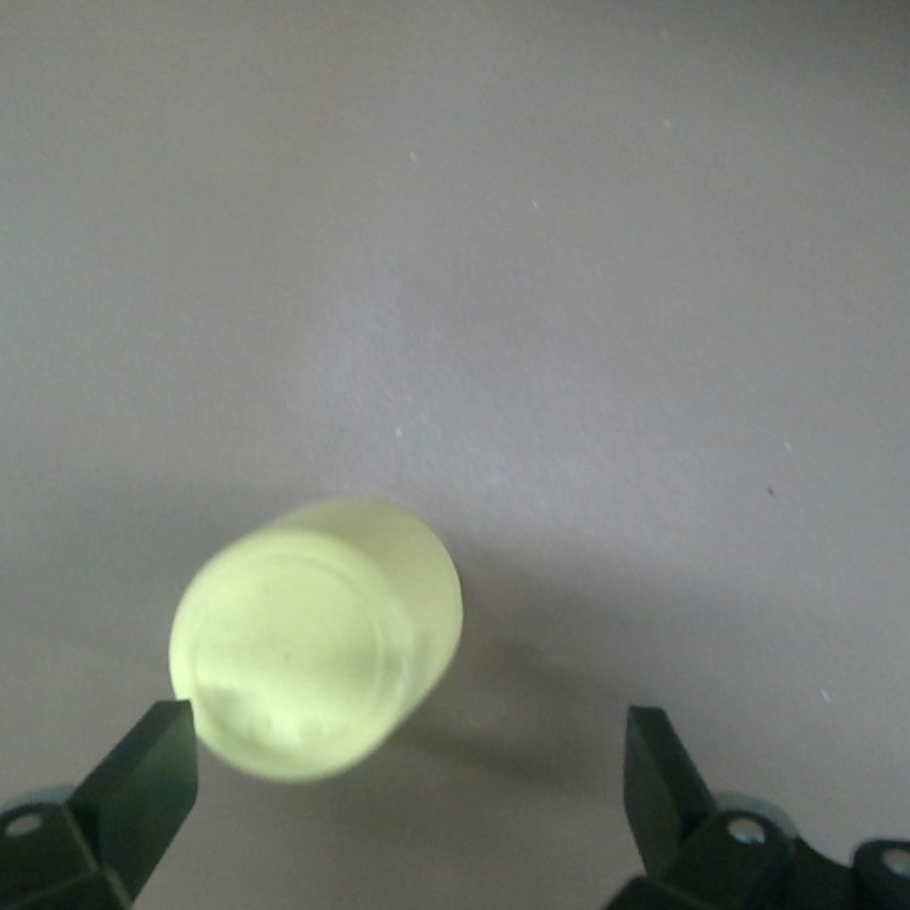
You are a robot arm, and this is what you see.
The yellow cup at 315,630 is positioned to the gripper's left.
